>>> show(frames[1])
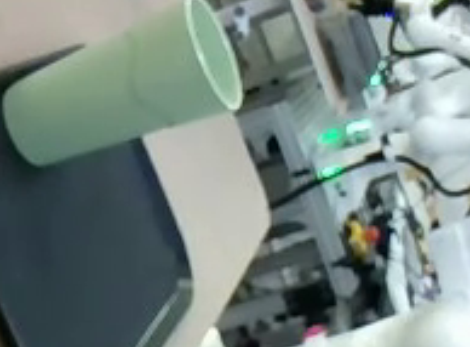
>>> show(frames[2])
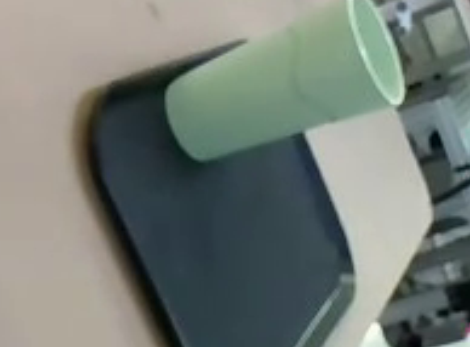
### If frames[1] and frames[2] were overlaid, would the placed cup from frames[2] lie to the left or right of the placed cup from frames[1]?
right

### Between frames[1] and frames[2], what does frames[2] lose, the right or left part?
right

